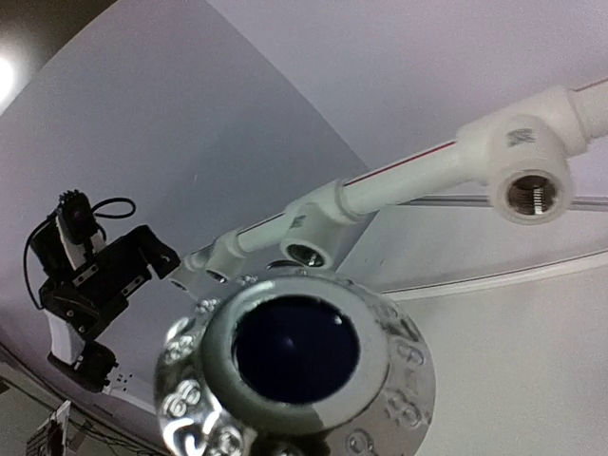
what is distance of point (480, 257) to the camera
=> Roughly 567 millimetres.
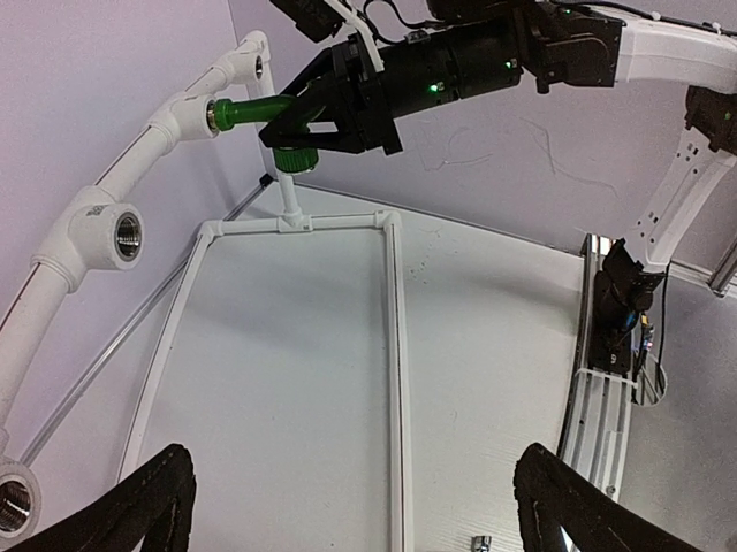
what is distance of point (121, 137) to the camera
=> Roughly 545 millimetres.
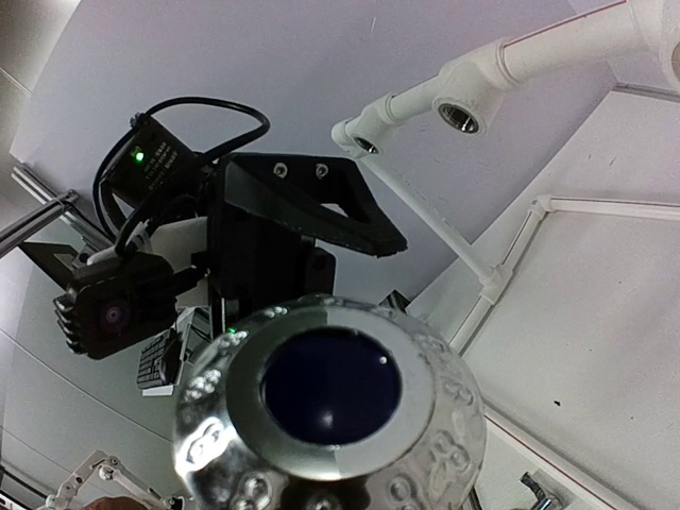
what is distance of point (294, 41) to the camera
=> Roughly 578 millimetres.
